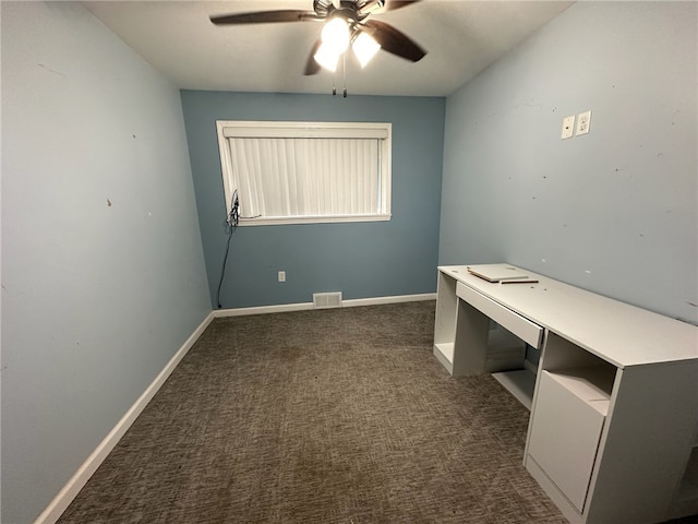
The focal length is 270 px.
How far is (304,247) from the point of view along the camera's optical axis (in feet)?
10.0

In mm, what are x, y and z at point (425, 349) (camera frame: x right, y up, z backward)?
(666, -760, -2326)

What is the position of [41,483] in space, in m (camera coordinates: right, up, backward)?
(-1.25, -0.90, -1.09)

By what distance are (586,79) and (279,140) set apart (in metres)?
2.41

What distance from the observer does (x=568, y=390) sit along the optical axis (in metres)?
1.09

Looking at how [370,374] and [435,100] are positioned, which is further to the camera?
[435,100]

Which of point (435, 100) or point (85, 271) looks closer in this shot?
point (85, 271)

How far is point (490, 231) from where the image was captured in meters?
2.37

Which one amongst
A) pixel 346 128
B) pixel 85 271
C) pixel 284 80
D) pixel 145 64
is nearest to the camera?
pixel 85 271

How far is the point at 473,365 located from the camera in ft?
6.55

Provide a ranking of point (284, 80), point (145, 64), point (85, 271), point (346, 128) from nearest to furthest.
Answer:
point (85, 271) < point (145, 64) < point (284, 80) < point (346, 128)

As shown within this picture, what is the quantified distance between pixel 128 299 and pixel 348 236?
6.75 feet

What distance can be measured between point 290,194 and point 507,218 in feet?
6.88

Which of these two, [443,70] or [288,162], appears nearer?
[443,70]

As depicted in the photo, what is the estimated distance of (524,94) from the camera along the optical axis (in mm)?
1899

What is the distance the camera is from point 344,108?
2.79m

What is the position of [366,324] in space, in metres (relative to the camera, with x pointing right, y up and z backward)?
(0.19, -0.65, -2.80)

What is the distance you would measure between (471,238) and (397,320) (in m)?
1.12

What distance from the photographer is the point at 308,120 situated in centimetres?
275

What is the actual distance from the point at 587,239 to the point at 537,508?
4.48 ft

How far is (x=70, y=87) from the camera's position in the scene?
132 centimetres

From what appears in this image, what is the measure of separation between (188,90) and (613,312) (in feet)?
11.7

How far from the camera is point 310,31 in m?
1.68
